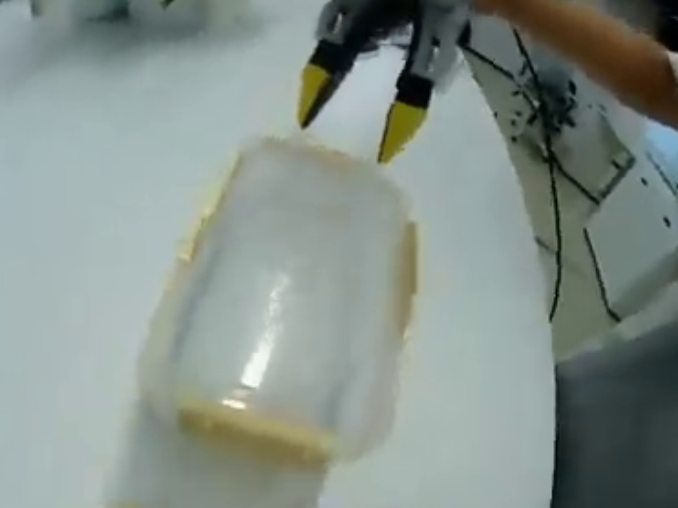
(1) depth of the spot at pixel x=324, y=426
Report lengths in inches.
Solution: 8.1in
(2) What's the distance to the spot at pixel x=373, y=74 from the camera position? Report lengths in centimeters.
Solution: 57.4cm
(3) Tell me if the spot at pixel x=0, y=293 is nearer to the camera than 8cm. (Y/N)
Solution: N
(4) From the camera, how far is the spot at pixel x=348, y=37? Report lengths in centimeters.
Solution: 25.5cm
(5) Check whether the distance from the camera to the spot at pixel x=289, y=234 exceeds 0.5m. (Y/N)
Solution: N
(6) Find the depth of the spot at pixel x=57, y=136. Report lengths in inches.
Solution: 11.0in
